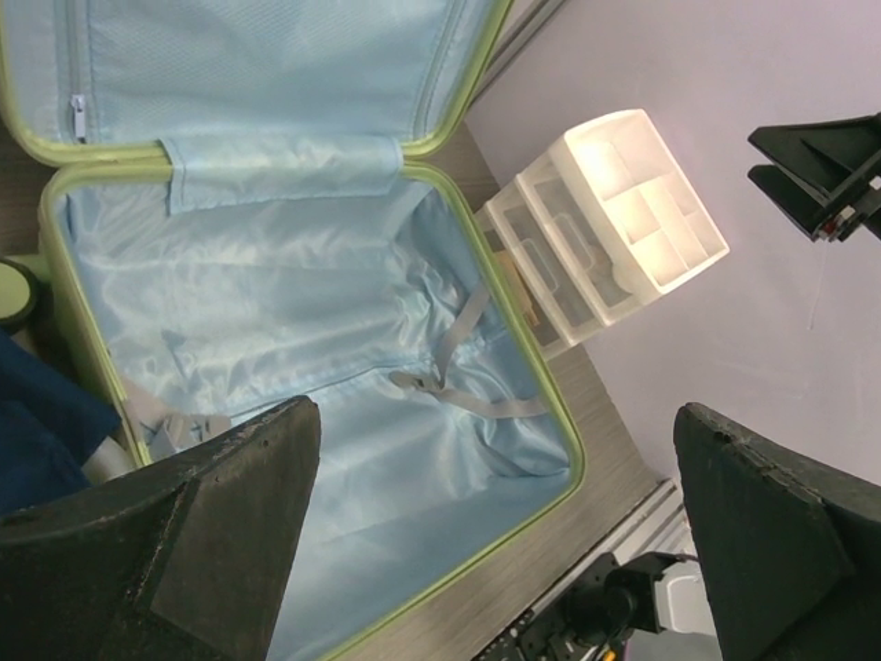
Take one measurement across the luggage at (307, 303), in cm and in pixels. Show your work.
Physical size ≈ 42.3 cm
Endpoints: (72, 342), (499, 272)
Size in the image = √((499 − 72)² + (342 − 272)²) = 433 px
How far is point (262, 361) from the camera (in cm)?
58.6
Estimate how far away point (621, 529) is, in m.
0.84
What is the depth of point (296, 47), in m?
0.53
